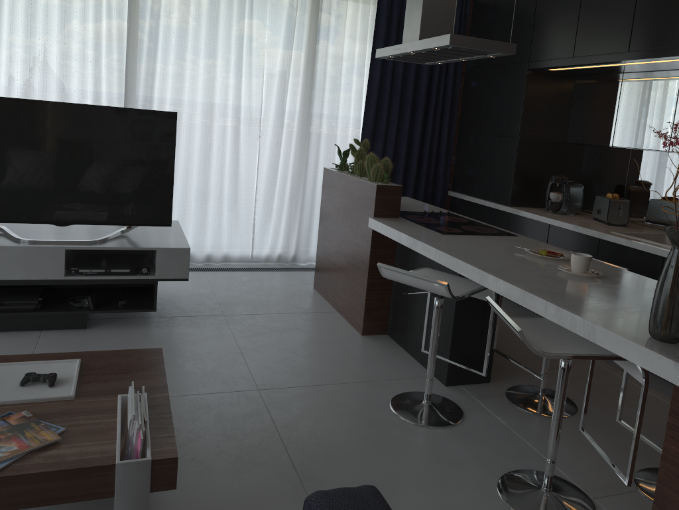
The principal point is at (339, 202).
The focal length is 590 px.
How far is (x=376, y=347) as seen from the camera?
3.53 m

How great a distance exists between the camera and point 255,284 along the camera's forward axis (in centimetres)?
461

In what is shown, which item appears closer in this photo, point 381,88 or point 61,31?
point 61,31

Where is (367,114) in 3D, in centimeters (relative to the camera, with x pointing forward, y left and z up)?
(530, -25, 80)

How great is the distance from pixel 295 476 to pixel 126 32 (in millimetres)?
3674

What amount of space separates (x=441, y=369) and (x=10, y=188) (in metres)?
2.58

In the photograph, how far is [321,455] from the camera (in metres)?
2.34

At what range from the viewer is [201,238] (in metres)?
5.00

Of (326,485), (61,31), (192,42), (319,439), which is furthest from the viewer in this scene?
(192,42)

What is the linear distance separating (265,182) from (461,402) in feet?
9.29

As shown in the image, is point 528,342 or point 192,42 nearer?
point 528,342

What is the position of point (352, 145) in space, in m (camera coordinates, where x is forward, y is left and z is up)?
(4.03, -0.09, 0.39)

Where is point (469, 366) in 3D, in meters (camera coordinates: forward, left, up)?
(3.11, -0.69, -0.87)

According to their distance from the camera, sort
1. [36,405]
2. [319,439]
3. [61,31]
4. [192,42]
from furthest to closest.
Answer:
[192,42], [61,31], [319,439], [36,405]

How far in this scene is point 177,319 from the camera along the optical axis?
3691 millimetres

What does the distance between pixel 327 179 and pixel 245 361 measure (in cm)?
170

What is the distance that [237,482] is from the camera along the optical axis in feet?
6.96

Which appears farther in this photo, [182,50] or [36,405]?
[182,50]

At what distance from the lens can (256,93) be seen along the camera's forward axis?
499cm

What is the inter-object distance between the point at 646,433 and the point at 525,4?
330cm

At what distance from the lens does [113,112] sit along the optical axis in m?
3.41

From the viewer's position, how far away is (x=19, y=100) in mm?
3235

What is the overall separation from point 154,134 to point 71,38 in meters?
1.60
